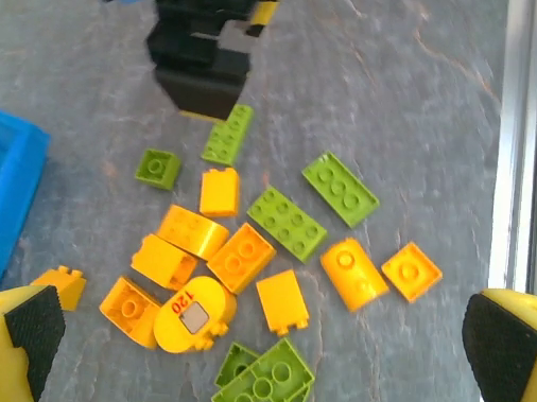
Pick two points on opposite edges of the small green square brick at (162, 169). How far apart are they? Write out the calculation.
Physical size ≈ 3.8 cm
Edges: (141, 161), (177, 175)
Size in the image = sqrt((177 - 141)^2 + (175 - 161)^2) = 39 px
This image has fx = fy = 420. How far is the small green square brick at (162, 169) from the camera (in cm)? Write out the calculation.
Distance = focal length * physical size / size in the image = 420 * 3.8 / 39 = 40.9 cm
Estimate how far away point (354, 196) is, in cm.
34.9
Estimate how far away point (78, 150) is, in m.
0.457
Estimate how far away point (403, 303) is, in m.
0.314
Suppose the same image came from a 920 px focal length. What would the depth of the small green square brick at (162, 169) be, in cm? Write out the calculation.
Distance = focal length * physical size / size in the image = 920 * 3.8 / 39 = 89.6 cm
